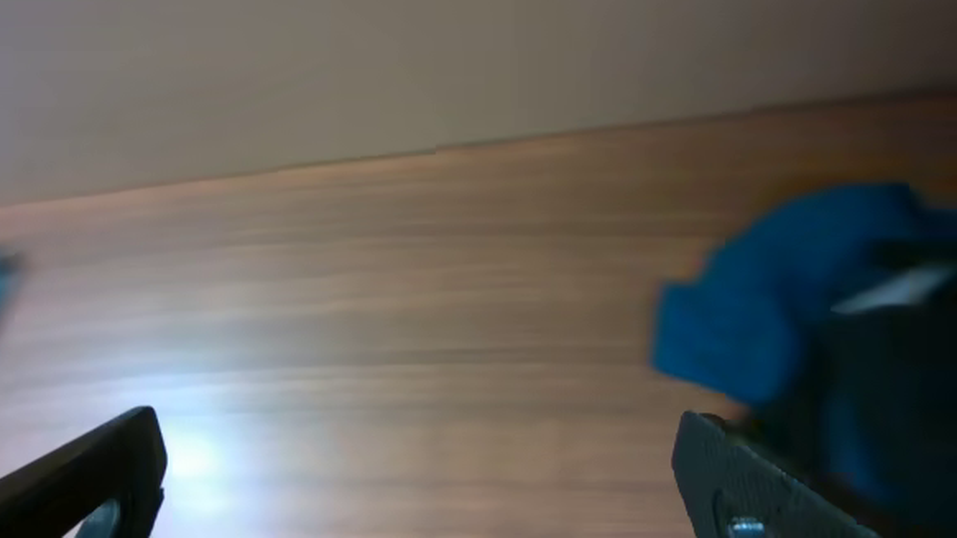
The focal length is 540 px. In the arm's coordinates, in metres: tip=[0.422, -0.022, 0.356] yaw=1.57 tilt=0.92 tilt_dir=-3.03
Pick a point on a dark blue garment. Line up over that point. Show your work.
Dark blue garment: at (780, 316)
Where the gripper would land: (498, 499)
Gap right in the picture ≈ 0.230 m
Gap up in the picture ≈ 0.128 m
Picture right, in the arm's axes = (cos(yaw), sin(yaw)) = (cos(1.57), sin(1.57)) = (0.001, 1.000)
Picture up, in the arm's axes = (-sin(yaw), cos(yaw)) = (-1.000, 0.001)
Move = gap right × picture right + gap up × picture up = 0.230 × (0.001, 1.000) + 0.128 × (-1.000, 0.001) = (-0.128, 0.230) m
New position = tip + move = (0.422, -0.022) + (-0.128, 0.230) = (0.294, 0.208) m
Distance to move = √((-0.128)² + 0.230²) = 0.263 m
Lined up before the move (within 0.02 m)? 0.263 ≥ 0.02, so no
